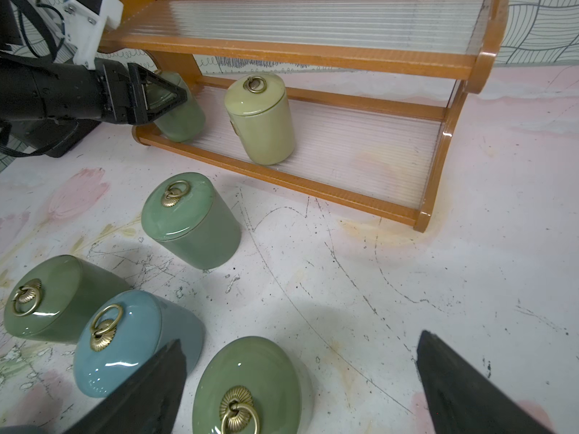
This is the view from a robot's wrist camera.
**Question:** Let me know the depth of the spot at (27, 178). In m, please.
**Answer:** 0.494 metres

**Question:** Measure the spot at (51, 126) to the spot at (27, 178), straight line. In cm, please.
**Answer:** 10.9 centimetres

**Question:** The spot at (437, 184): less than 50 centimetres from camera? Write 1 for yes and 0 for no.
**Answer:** 1

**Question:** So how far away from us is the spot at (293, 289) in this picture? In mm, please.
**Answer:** 276 millimetres

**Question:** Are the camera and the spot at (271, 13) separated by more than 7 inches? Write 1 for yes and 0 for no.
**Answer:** 1

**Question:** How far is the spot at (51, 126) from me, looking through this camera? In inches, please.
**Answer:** 18.9 inches

